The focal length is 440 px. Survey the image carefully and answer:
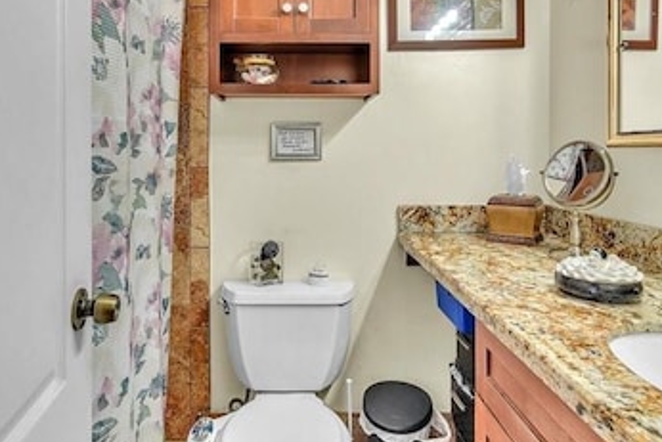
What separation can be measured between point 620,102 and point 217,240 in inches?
55.8

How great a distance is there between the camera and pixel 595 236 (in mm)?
1480

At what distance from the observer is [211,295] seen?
67.9 inches

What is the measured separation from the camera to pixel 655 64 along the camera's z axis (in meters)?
1.22

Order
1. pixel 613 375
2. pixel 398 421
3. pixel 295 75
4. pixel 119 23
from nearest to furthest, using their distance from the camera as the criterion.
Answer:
pixel 613 375 < pixel 119 23 < pixel 398 421 < pixel 295 75

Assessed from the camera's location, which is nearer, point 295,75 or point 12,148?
point 12,148

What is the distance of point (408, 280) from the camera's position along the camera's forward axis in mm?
1794

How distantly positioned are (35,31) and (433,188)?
4.80ft

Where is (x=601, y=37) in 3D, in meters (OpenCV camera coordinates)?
(0.87, -0.61, 1.43)

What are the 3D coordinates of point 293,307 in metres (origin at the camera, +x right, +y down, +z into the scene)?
(-0.14, 0.28, 1.57)

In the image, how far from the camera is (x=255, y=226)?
171 centimetres

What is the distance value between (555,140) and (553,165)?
42cm

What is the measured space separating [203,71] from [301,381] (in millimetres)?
1172

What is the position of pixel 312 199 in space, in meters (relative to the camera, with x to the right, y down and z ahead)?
(-0.08, -0.10, 1.72)

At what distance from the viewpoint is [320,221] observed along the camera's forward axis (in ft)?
5.68

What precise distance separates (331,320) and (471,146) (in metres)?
0.84

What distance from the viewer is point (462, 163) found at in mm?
1745

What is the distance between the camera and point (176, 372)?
5.66 feet

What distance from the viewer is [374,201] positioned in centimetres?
174

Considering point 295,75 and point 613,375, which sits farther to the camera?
point 295,75

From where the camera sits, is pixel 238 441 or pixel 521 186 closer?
pixel 238 441

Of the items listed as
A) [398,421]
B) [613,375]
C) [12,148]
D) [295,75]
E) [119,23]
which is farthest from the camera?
[295,75]

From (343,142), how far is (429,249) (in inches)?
20.8
